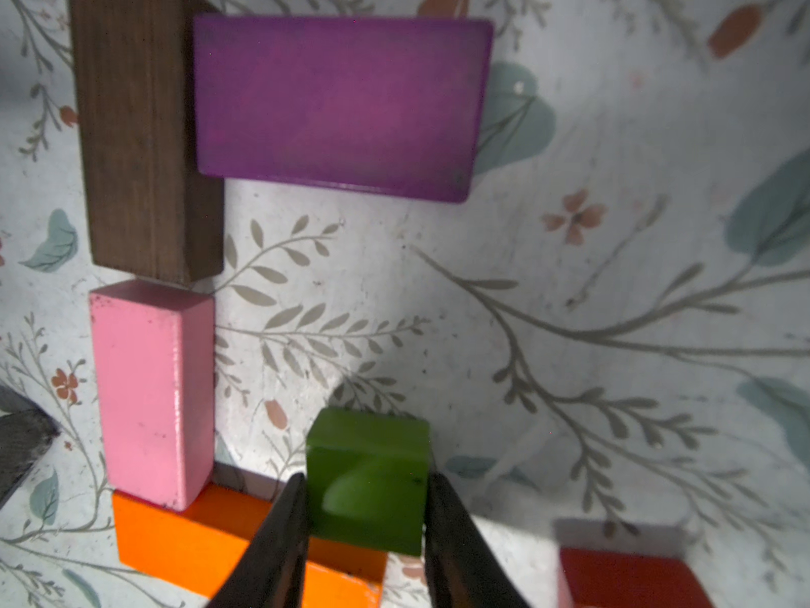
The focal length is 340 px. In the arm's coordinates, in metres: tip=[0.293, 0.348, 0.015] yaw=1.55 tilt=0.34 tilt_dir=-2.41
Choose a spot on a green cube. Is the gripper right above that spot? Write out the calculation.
Green cube: pixel (368, 452)
Going straight down, the gripper lands at: (373, 492)
Offset right in the image ≈ 0.002 m
Offset up in the image ≈ 0.019 m
Image right, in the arm's axes = (cos(yaw), sin(yaw)) = (cos(1.55), sin(1.55)) = (0.021, 1.000)
Image up, in the arm's axes = (-sin(yaw), cos(yaw)) = (-1.000, 0.021)
Move = offset right × image right + offset up × image up = 0.002 × (0.021, 1.000) + 0.019 × (-1.000, 0.021) = (-0.019, 0.002) m
Target = tip + move = (0.293, 0.348) + (-0.019, 0.002) = (0.274, 0.350) m
Distance to move = √((-0.019)² + 0.002²) = 0.019 m
Lined up (within 0.02 m)? 0.019 < 0.02, so yes
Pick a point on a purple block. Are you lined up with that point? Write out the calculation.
Purple block: pixel (341, 105)
Going straight down, the gripper lands at: (373, 492)
Offset right in the image ≈ -0.004 m
Offset up in the image ≈ 0.089 m
Image right, in the arm's axes = (cos(yaw), sin(yaw)) = (cos(1.55), sin(1.55)) = (0.021, 1.000)
Image up, in the arm's axes = (-sin(yaw), cos(yaw)) = (-1.000, 0.021)
Move = offset right × image right + offset up × image up = -0.004 × (0.021, 1.000) + 0.089 × (-1.000, 0.021) = (-0.089, -0.002) m
Target = tip + move = (0.293, 0.348) + (-0.089, -0.002) = (0.204, 0.346) m
Distance to move = √((-0.089)² + (-0.002)²) = 0.089 m
Lined up (within 0.02 m)? 0.089 ≥ 0.02, so no
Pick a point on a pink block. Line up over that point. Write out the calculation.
Pink block: pixel (146, 389)
Going straight down, the gripper lands at: (373, 492)
Offset right in the image ≈ -0.062 m
Offset up in the image ≈ 0.026 m
Image right, in the arm's axes = (cos(yaw), sin(yaw)) = (cos(1.55), sin(1.55)) = (0.021, 1.000)
Image up, in the arm's axes = (-sin(yaw), cos(yaw)) = (-1.000, 0.021)
Move = offset right × image right + offset up × image up = -0.062 × (0.021, 1.000) + 0.026 × (-1.000, 0.021) = (-0.027, -0.061) m
Target = tip + move = (0.293, 0.348) + (-0.027, -0.061) = (0.266, 0.287) m
Distance to move = √((-0.027)² + (-0.061)²) = 0.067 m
Lined up before moving (within 0.02 m)? 0.067 ≥ 0.02, so no
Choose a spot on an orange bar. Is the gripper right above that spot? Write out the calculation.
Orange bar: pixel (195, 542)
Going straight down, the gripper lands at: (373, 492)
Offset right in the image ≈ -0.054 m
Offset up in the image ≈ -0.022 m
Image right, in the arm's axes = (cos(yaw), sin(yaw)) = (cos(1.55), sin(1.55)) = (0.021, 1.000)
Image up, in the arm's axes = (-sin(yaw), cos(yaw)) = (-1.000, 0.021)
Move = offset right × image right + offset up × image up = -0.054 × (0.021, 1.000) + (-0.022) × (-1.000, 0.021) = (0.021, -0.054) m
Target = tip + move = (0.293, 0.348) + (0.021, -0.054) = (0.314, 0.294) m
Distance to move = √(0.021² + (-0.054)²) = 0.058 m
Lined up (within 0.02 m)? 0.058 ≥ 0.02, so no
